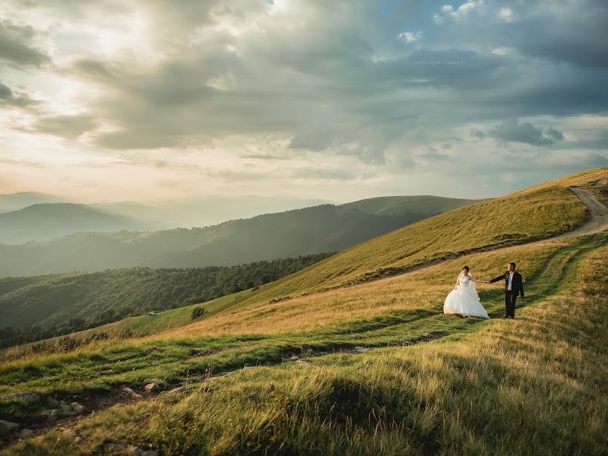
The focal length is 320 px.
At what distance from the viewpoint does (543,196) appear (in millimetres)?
64223

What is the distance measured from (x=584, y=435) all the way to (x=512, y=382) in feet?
6.34

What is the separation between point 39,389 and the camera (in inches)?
268

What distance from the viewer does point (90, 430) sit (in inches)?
191

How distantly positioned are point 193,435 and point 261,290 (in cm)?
7504

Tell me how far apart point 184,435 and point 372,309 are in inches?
740

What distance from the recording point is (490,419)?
5.68 metres

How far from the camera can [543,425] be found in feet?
18.3

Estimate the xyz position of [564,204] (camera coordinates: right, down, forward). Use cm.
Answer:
(4514, -405, 5423)

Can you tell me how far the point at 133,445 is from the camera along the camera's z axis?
14.5 ft

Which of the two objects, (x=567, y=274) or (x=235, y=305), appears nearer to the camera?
(x=567, y=274)

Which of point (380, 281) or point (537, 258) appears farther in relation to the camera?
point (380, 281)

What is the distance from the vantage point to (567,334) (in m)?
14.8

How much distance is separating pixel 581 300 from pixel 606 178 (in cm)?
7986

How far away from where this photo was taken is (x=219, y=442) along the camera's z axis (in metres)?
4.35

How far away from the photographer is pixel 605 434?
5.73m

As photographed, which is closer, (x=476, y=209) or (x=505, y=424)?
(x=505, y=424)

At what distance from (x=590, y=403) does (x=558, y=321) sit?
41.1ft

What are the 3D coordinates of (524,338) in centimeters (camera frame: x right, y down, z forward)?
(916, 460, 1302)

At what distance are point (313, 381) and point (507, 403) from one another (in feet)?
12.5

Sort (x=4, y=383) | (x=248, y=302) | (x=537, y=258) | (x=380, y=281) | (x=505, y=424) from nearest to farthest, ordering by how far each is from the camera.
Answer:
(x=505, y=424)
(x=4, y=383)
(x=537, y=258)
(x=380, y=281)
(x=248, y=302)

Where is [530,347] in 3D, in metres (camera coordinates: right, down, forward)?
(8.45, 4.49, 11.73)

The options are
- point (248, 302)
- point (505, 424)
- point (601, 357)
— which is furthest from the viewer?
point (248, 302)
